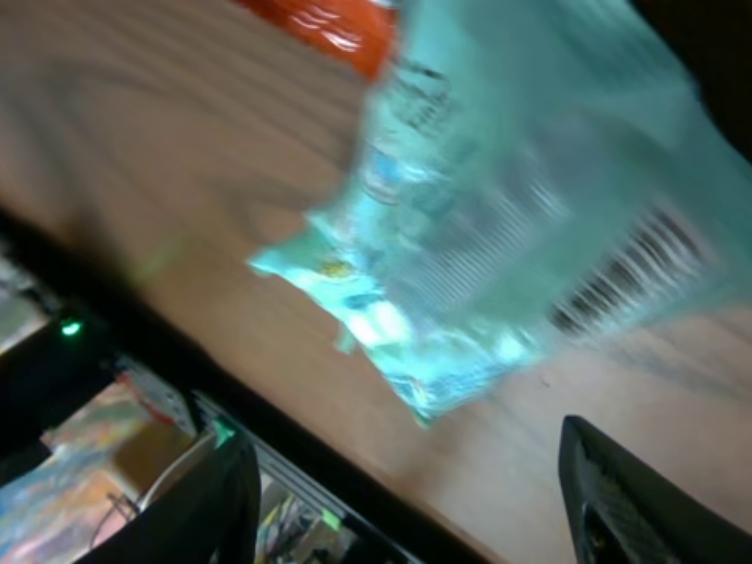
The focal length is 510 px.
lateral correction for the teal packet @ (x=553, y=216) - right
